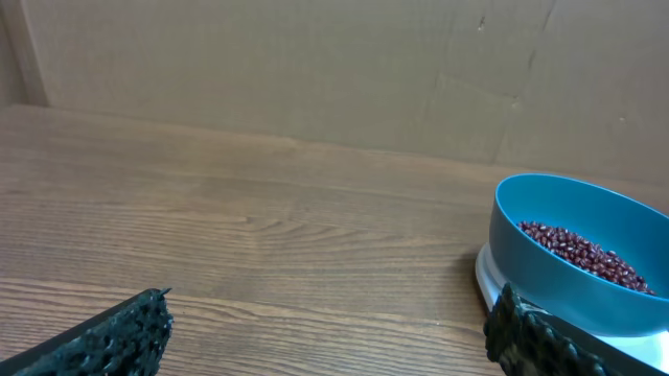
In this image, the scale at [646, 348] sits on the gripper's right.
The straight-line distance between the gripper tips and the bowl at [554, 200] is 35.3 cm.
In the gripper's forward direction, the gap from the tips to the scale measures 12.1 cm.
From the hand camera's perspective, the scale is offset from the gripper centerline by 16.7 cm down.
